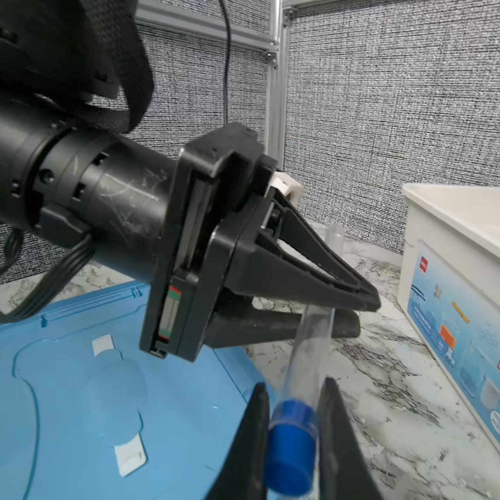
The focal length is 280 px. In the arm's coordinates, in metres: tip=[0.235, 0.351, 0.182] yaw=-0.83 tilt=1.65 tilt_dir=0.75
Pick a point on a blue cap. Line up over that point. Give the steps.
Blue cap: at (291, 443)
Spot straight below the gripper: (284, 399)
Error right in the image ≈ 0.002 m
Error up in the image ≈ -0.019 m
Image right, in the arm's axes = (cos(yaw), sin(yaw)) = (cos(-0.83), sin(-0.83)) = (0.675, -0.738)
Image up, in the arm's axes = (-sin(yaw), cos(yaw)) = (0.738, 0.675)
Move = error right × image right + error up × image up = 0.002 × (0.675, -0.738) + (-0.019) × (0.738, 0.675) = (-0.013, -0.014) m
Target = tip + move = (0.235, 0.351) + (-0.013, -0.014) = (0.222, 0.337) m
Length of the move = √((-0.013)² + (-0.014)²) = 0.019 m
Already lined up (within 0.02 m)? 0.019 < 0.02, so yes
